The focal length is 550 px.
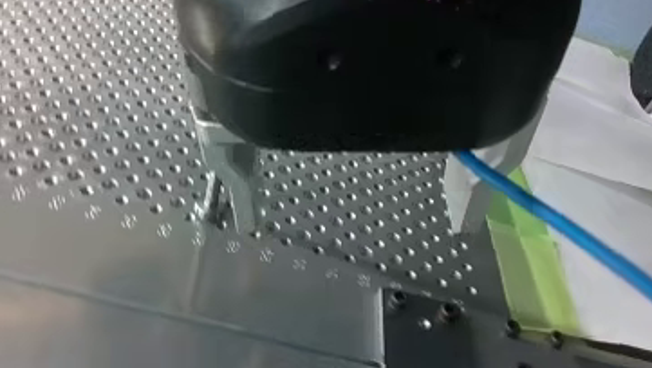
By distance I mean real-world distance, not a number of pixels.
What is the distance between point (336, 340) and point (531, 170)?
0.924 ft

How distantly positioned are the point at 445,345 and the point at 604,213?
0.244 meters

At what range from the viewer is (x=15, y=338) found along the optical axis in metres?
0.238

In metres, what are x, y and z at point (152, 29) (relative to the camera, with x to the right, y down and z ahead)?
(-0.153, -0.136, 0.485)

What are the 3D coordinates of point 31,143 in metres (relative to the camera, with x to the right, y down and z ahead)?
(-0.180, -0.025, 0.333)

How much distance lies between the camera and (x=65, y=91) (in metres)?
0.385

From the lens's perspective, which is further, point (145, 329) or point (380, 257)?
point (380, 257)

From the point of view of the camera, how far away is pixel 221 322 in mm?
275

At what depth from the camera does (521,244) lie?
39.8cm

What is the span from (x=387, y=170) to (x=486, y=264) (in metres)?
0.102

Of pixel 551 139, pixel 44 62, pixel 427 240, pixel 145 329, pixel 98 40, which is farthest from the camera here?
pixel 551 139

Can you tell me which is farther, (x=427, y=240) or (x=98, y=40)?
(x=98, y=40)

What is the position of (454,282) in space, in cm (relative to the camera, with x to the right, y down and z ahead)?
(8.1, 6.2, 34.7)

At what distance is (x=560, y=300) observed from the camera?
1.192 feet

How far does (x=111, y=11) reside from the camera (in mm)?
488

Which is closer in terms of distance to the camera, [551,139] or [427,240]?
[427,240]

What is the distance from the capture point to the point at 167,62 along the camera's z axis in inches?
17.73

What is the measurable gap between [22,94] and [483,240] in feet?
1.083

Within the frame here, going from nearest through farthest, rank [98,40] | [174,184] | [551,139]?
[174,184] < [98,40] < [551,139]

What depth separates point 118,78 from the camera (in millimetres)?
412

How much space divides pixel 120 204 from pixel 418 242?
7.49 inches

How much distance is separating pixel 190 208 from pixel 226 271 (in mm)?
52

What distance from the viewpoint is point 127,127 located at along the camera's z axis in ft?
1.218
